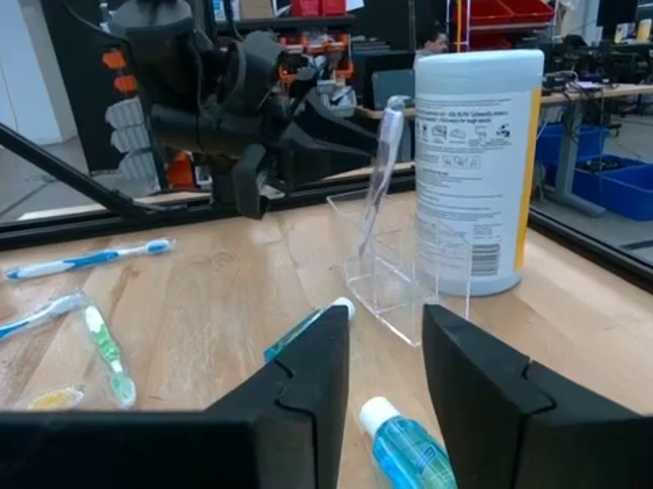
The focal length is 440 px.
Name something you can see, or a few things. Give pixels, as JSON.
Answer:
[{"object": "low clear tray", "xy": [381, 288]}]

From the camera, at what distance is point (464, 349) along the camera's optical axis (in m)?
0.078

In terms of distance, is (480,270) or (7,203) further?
(7,203)

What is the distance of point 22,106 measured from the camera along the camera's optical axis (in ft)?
15.046

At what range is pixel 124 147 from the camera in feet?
8.594

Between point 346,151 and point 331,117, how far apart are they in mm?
48

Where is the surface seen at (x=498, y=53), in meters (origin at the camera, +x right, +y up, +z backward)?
(0.135, 0.150, -0.340)

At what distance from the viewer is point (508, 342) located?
345mm

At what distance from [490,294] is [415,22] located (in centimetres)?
437.2

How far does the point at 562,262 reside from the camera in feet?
1.498

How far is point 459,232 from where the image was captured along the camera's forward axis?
0.391m

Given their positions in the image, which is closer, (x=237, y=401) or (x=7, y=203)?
(x=237, y=401)

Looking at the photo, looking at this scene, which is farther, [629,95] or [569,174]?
[569,174]

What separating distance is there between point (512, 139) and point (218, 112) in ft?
0.812

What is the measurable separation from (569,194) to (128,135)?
2.866m

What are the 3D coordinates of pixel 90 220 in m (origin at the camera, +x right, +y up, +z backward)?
(-0.346, 0.035, -0.656)

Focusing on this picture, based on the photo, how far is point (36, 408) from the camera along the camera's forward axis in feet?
1.030

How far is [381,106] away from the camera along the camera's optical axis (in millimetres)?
2229
